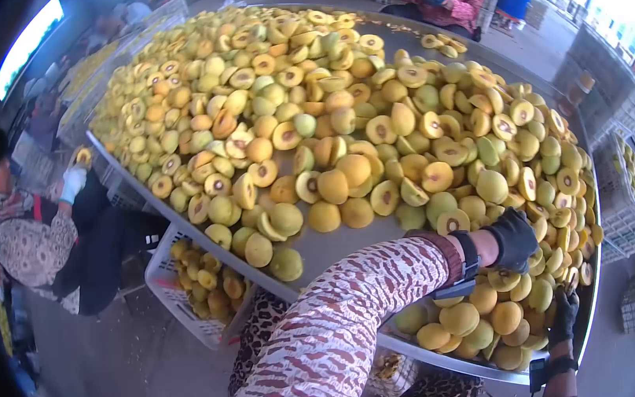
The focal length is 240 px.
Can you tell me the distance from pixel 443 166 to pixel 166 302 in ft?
2.573

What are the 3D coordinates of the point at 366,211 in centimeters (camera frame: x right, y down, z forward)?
(9.2, 2.5, 44.8)

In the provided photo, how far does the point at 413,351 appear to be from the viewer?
316 millimetres

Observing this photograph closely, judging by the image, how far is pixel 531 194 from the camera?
36.8cm

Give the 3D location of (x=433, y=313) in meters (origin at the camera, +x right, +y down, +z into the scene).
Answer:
(0.211, 0.214, 0.373)

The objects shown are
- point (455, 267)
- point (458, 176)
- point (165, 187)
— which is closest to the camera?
point (455, 267)

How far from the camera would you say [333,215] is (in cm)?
46.1

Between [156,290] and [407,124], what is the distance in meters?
0.795

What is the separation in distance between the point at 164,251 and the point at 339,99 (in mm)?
653

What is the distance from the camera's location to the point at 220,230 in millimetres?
444

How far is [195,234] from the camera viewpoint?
17.80 inches

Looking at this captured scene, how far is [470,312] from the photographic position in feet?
1.004

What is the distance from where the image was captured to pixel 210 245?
43.6 centimetres

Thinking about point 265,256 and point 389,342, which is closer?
point 389,342

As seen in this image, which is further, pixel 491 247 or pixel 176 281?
pixel 176 281

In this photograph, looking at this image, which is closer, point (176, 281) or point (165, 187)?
point (165, 187)

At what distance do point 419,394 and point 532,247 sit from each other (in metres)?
0.381

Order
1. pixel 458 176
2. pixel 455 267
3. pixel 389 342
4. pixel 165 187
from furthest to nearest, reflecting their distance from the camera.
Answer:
1. pixel 165 187
2. pixel 458 176
3. pixel 389 342
4. pixel 455 267

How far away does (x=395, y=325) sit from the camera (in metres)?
0.382

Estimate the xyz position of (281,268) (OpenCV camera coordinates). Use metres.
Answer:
(-0.067, 0.127, 0.424)

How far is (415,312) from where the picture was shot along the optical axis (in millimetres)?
381

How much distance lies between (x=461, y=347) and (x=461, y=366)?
0.039 metres

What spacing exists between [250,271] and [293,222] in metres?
0.121
